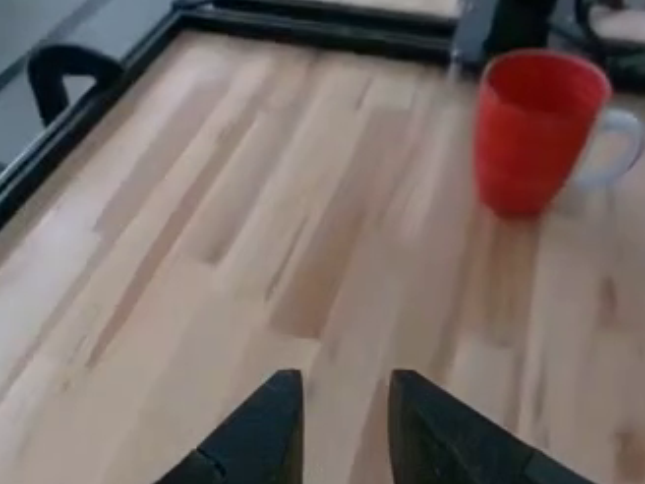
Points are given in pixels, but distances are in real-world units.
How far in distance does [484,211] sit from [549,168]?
2.86 inches

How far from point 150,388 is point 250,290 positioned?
103 millimetres

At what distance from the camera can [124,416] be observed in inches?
15.03

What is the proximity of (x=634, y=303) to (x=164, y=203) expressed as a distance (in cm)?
36.5

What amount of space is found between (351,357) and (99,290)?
190 millimetres

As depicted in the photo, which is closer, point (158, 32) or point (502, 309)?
point (502, 309)

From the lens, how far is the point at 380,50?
0.695 metres

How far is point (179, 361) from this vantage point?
1.352 ft

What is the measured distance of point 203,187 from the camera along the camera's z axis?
0.539 metres

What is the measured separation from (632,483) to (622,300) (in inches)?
5.60

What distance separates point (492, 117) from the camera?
45.7 centimetres

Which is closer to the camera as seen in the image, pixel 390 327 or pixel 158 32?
pixel 390 327

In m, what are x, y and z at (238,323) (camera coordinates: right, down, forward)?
(-0.058, 0.057, 0.435)

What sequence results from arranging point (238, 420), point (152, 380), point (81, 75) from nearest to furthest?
point (238, 420) < point (152, 380) < point (81, 75)

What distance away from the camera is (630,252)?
19.25 inches

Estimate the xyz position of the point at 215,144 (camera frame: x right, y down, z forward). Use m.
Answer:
(-0.098, -0.088, 0.583)

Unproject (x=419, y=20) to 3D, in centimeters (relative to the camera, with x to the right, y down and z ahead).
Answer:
(10.5, -24.1, 72.0)

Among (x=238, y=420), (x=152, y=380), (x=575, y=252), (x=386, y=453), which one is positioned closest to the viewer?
(x=238, y=420)

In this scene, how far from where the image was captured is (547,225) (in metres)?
0.510

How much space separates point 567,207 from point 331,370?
25.0 cm

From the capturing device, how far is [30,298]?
17.65 inches

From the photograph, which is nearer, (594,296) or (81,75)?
(594,296)

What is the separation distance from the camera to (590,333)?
1.423 feet
